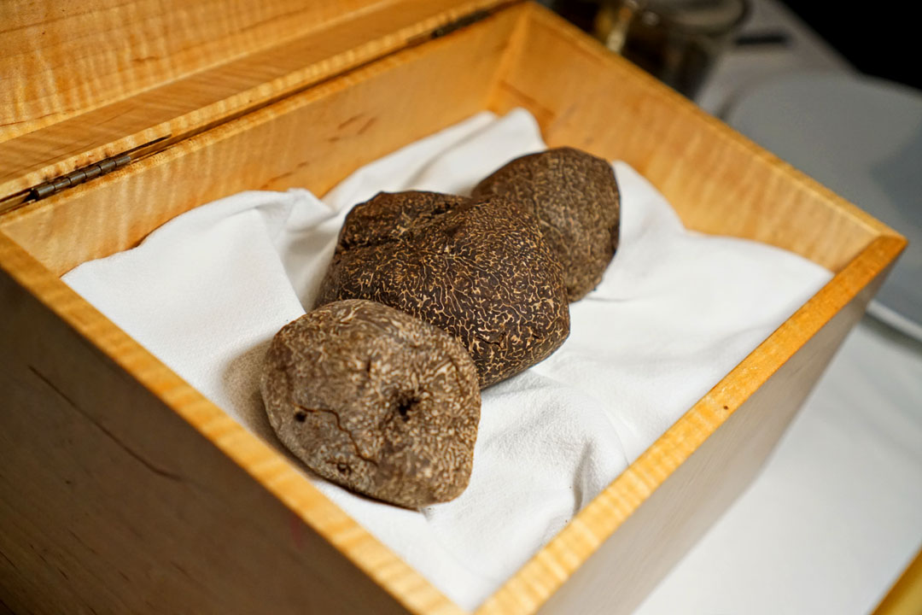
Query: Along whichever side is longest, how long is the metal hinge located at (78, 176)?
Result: About 3.4 cm.
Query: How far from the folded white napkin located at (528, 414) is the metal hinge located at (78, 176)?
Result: It's about 16.2 cm.
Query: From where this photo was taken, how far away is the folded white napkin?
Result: Estimated at 46.3 cm.
